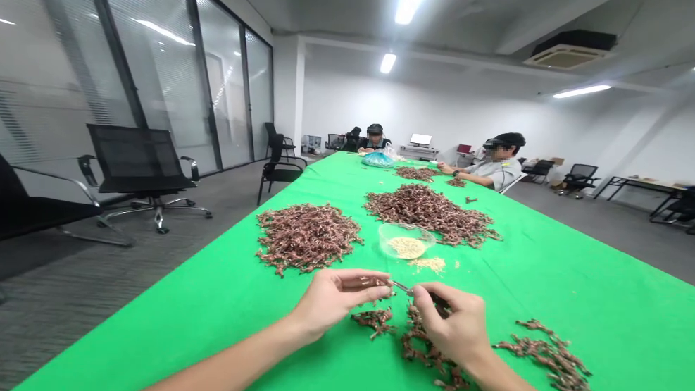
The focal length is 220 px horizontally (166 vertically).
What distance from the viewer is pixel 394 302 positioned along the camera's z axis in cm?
35.7

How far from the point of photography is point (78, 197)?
1278 millimetres

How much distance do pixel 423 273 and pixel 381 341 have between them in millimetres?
217

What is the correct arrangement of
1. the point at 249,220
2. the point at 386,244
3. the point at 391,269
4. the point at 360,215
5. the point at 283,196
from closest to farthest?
the point at 391,269
the point at 386,244
the point at 249,220
the point at 360,215
the point at 283,196

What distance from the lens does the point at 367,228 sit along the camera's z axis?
64.4 cm

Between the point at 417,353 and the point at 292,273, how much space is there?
0.855 ft

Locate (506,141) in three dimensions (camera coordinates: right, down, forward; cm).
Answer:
(130.7, -58.3, 186.4)

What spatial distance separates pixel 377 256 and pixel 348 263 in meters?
0.08

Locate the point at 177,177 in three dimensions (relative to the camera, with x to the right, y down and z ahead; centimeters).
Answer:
(-184.4, -24.4, 254.5)

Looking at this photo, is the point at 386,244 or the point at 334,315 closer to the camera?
the point at 334,315

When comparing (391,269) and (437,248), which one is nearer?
(391,269)

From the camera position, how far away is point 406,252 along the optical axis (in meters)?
0.52

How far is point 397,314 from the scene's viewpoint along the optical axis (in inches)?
12.97

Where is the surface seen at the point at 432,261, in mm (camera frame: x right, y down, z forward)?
(203, 210, 505)

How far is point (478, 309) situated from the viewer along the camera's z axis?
0.741 feet

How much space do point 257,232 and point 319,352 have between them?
0.37m

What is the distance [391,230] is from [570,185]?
8.82 meters

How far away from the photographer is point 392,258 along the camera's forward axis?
497 mm

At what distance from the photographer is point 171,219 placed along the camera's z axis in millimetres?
1988

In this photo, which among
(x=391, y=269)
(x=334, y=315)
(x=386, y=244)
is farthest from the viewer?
(x=386, y=244)

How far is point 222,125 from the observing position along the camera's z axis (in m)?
6.36

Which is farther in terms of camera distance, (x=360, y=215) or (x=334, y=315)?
(x=360, y=215)

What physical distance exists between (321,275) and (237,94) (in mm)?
8006
